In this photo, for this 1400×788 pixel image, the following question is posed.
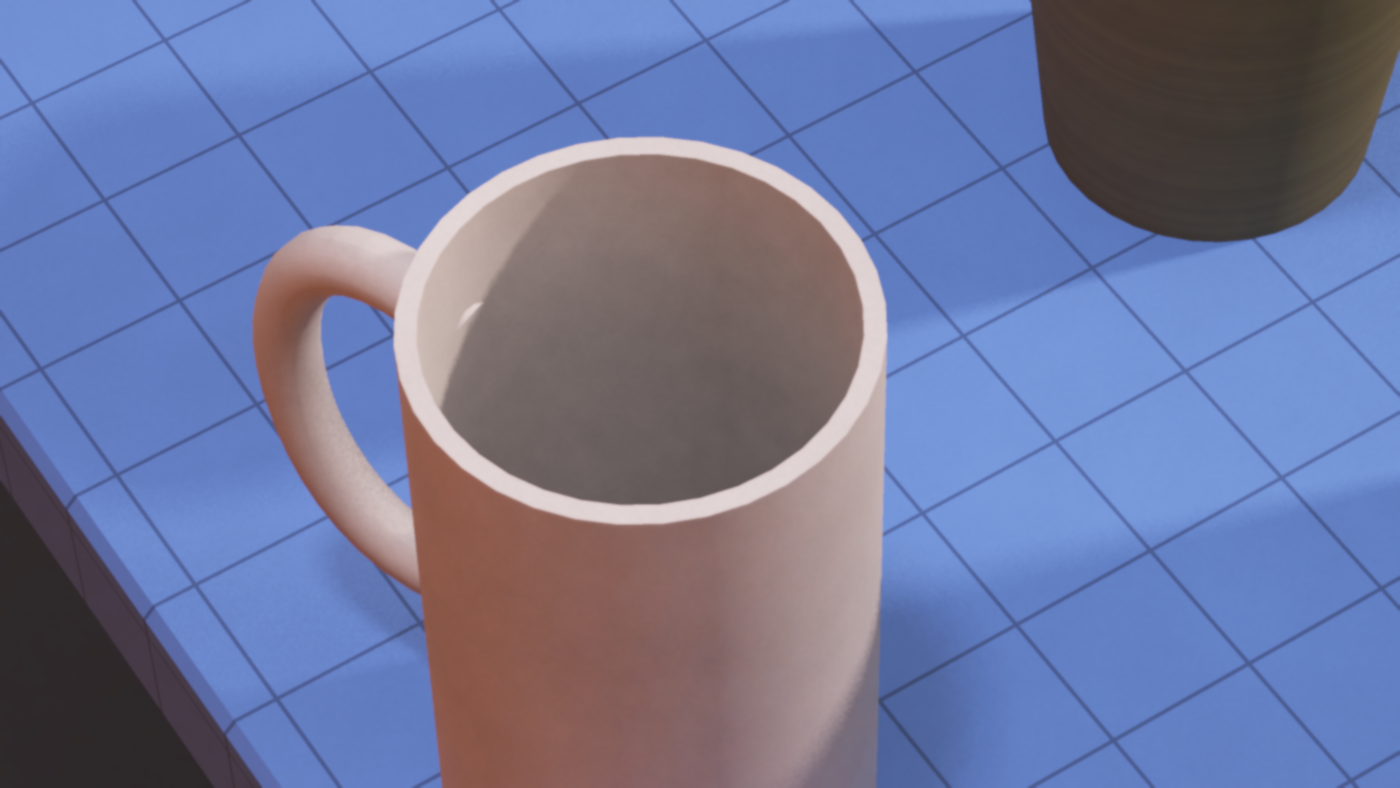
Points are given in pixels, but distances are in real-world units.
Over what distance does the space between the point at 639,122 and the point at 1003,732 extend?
136 millimetres

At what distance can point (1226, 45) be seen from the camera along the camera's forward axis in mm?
745

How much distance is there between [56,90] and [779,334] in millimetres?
189

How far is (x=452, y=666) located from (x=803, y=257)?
0.076 m

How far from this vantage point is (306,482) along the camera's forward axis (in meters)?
0.718

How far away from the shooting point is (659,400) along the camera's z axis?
70.2cm

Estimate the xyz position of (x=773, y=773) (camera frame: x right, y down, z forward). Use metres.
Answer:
(0.010, 0.053, 0.676)

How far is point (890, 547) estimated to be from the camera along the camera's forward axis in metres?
0.756

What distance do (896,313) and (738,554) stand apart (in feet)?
0.528

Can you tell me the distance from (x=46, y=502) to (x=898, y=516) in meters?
0.139

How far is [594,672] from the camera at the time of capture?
2.127 ft

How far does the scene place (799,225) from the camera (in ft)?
2.152

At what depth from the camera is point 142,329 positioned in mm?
785

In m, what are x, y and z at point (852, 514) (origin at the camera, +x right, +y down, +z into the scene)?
(0.021, 0.016, 0.645)

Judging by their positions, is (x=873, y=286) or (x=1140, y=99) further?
(x=1140, y=99)

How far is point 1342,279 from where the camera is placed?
2.584 ft

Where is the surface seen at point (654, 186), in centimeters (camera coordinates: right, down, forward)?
(-0.6, -2.9, 66.4)

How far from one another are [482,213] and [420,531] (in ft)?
0.146

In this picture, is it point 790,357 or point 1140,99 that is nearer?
point 790,357

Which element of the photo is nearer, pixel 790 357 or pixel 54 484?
pixel 790 357

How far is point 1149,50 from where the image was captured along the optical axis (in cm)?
75.1
